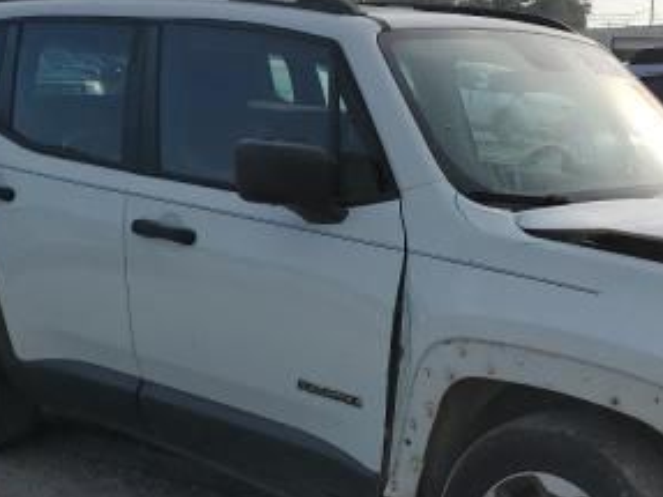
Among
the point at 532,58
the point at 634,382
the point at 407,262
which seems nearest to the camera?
the point at 634,382

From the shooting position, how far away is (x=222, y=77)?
4.09 meters

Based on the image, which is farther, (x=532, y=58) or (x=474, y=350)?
(x=532, y=58)

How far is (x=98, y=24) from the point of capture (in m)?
4.59

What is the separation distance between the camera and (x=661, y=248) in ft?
9.77

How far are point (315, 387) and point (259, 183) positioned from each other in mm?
669

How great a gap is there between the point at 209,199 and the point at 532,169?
3.53 feet

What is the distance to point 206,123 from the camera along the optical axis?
161 inches

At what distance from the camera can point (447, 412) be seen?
333cm

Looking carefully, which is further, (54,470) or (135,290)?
(54,470)

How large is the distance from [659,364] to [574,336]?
0.25m

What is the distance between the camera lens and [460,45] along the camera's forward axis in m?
3.92

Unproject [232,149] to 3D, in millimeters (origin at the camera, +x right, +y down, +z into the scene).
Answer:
(-319, -322, 3972)

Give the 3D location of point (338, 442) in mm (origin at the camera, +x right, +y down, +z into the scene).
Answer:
(20, 598, 3589)

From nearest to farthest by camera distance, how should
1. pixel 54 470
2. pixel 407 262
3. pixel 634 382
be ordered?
pixel 634 382, pixel 407 262, pixel 54 470

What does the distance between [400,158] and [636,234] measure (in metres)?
0.80

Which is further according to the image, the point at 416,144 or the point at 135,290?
the point at 135,290

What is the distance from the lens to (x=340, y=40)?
3739mm

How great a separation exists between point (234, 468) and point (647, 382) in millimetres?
1679

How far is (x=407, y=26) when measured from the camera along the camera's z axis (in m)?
3.84

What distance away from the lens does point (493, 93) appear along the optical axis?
3823 mm

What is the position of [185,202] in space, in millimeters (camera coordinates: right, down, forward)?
(-478, -149, 4031)

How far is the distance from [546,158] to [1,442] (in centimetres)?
280
